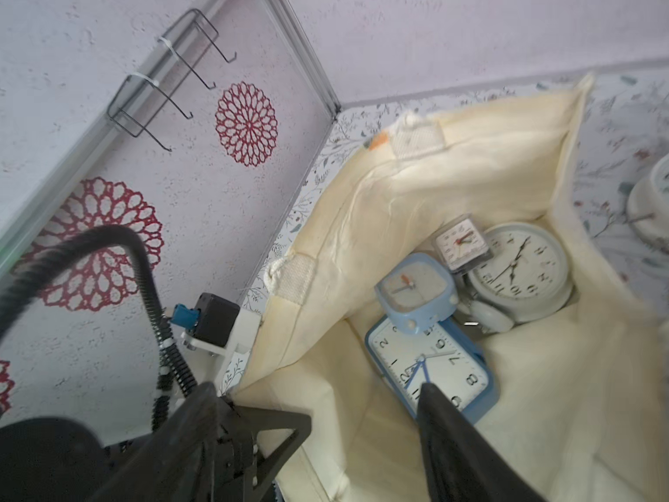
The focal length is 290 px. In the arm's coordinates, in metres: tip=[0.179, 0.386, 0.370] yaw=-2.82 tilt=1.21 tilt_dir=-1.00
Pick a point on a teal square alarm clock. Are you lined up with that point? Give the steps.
Teal square alarm clock: pixel (415, 293)
Where the gripper would land if lowered vertically: (490, 462)
Error right in the picture ≈ -0.023 m
Error up in the picture ≈ 0.162 m
Picture right, in the arm's axes = (cos(yaw), sin(yaw)) = (cos(-2.82), sin(-2.82)) = (-0.949, -0.316)
Picture up, in the arm's axes = (-sin(yaw), cos(yaw)) = (0.316, -0.949)
Move = error right × picture right + error up × picture up = -0.023 × (-0.949, -0.316) + 0.162 × (0.316, -0.949) = (0.073, -0.146) m
Target = tip + move = (0.179, 0.386) + (0.073, -0.146) = (0.252, 0.240) m
Length of the move = √(0.073² + (-0.146)²) = 0.163 m
Lined up (within 0.02 m)? 0.163 ≥ 0.02, so no
